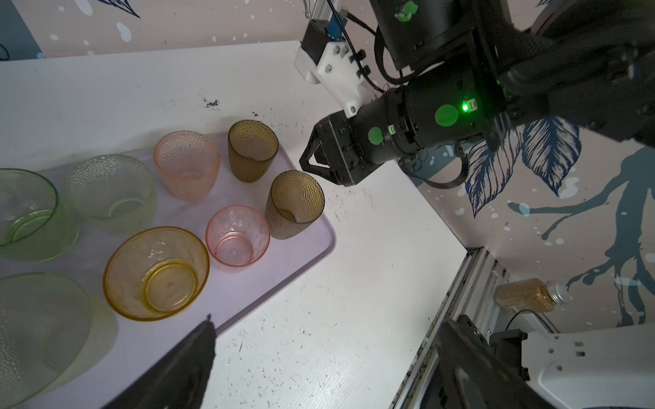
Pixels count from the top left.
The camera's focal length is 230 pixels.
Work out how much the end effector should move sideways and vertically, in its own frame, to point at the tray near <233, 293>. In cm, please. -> 12.6 cm left / 16.4 cm down
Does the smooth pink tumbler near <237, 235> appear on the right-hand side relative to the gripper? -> no
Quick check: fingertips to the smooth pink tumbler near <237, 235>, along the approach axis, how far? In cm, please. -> 23.0 cm
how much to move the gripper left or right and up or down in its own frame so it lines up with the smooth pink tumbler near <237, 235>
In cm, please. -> 13.1 cm left / 11.5 cm down
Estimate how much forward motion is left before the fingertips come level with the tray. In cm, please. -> 17.0 cm
